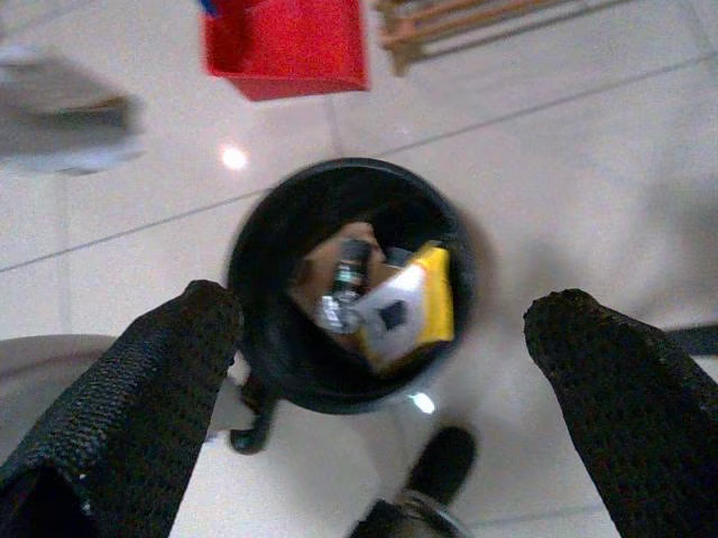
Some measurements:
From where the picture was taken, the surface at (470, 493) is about 61.2 centimeters away.
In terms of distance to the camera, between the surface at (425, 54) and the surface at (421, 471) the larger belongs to the surface at (425, 54).
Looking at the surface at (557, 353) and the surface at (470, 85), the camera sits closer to the surface at (557, 353).
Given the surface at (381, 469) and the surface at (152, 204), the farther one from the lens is the surface at (152, 204).
